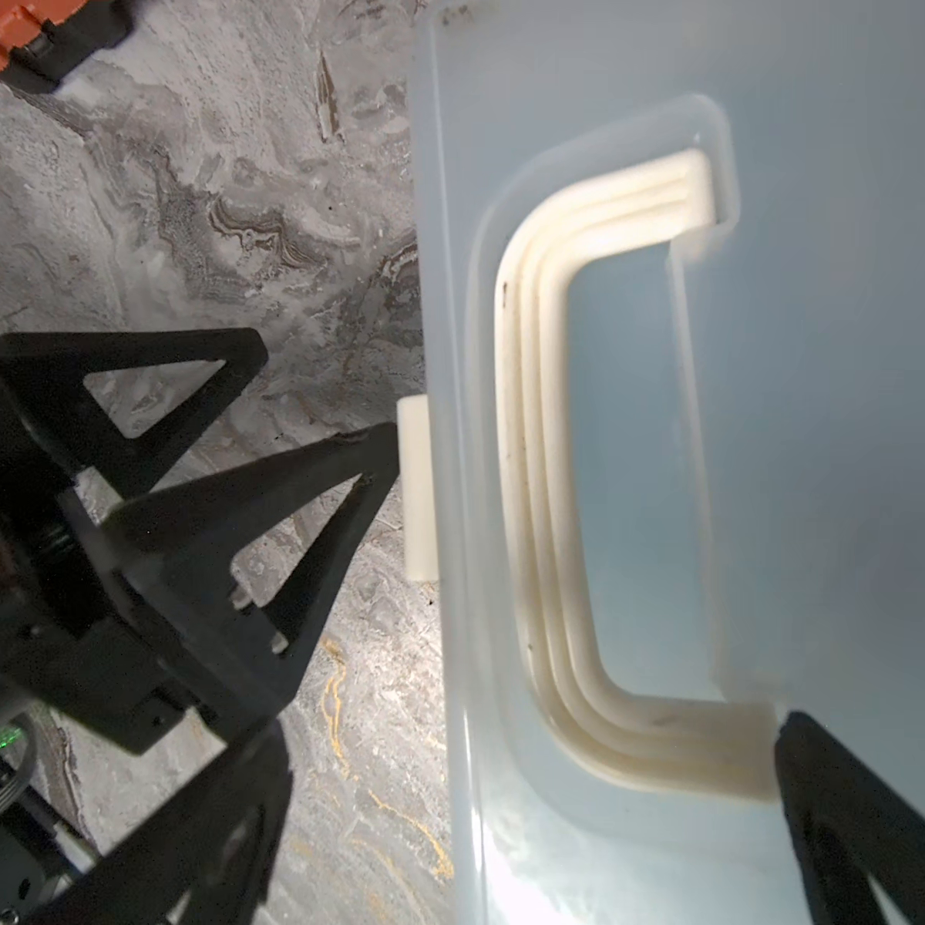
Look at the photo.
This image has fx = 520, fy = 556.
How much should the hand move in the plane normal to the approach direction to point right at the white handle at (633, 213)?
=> Move the gripper 1.9 centimeters to the right and 8.1 centimeters up.
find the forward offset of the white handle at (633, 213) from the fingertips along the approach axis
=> It's 6.0 centimeters.
